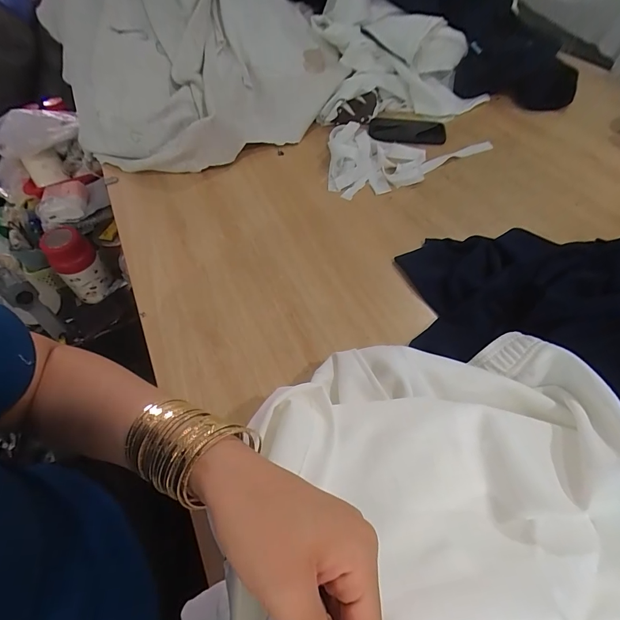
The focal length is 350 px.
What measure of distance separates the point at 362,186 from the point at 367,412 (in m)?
0.441

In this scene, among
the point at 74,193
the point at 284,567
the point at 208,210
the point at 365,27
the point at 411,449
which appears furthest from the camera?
the point at 74,193

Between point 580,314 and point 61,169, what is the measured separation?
1.318 metres

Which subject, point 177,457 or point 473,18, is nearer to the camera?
point 177,457

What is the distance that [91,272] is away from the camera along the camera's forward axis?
2.876ft

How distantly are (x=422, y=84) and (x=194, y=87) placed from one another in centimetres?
48.5

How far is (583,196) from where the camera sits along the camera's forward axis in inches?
22.92

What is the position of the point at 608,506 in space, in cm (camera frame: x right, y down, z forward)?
(25.3, 16.6, 29.8)

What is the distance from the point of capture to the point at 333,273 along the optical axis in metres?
0.514

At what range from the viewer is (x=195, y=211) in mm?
619

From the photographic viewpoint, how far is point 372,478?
28.2 cm

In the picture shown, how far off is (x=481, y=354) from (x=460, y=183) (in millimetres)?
352

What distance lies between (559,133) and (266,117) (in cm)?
58.4

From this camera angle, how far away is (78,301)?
0.955 meters

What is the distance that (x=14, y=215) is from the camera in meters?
0.951

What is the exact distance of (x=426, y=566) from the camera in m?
0.248

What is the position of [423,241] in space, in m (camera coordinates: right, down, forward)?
(0.172, -0.104, 0.534)

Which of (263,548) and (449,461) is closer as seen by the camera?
(263,548)

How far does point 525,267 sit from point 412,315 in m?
0.156

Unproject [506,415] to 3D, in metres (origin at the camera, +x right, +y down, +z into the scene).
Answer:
(0.176, 0.094, 0.314)

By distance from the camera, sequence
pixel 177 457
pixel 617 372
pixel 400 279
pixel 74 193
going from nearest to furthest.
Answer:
1. pixel 177 457
2. pixel 617 372
3. pixel 400 279
4. pixel 74 193

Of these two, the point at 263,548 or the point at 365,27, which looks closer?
the point at 263,548

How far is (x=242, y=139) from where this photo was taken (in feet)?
2.221
